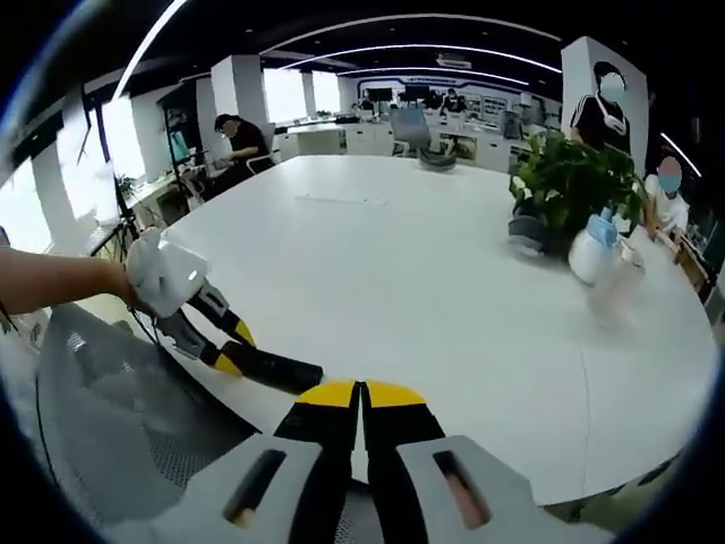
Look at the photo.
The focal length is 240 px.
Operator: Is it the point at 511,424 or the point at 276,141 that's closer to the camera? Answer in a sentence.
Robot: Of the point at 511,424 and the point at 276,141, the camera is closer to the point at 511,424.
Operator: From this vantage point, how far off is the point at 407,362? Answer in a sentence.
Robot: The estimated depth of the point at 407,362 from the camera is 27.7 centimeters.
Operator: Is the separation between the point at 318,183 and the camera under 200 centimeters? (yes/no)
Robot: Yes.
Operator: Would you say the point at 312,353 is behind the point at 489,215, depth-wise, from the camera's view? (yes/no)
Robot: No.
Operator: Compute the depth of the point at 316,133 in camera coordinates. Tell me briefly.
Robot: The point at 316,133 is at a depth of 279.6 centimeters.
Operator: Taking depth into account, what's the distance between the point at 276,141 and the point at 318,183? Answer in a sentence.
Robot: The vector from the point at 276,141 to the point at 318,183 has a length of 300.6 centimeters.
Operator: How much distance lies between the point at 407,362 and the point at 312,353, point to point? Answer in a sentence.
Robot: Taking depth into account, the point at 407,362 and the point at 312,353 are 12.3 centimeters apart.
